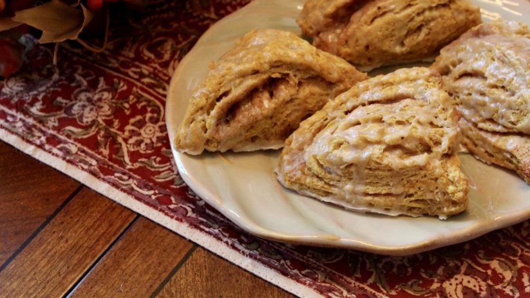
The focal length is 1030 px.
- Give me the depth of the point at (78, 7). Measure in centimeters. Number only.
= 67.9
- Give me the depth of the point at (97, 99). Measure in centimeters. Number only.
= 70.2
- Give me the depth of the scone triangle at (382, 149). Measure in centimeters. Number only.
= 60.3
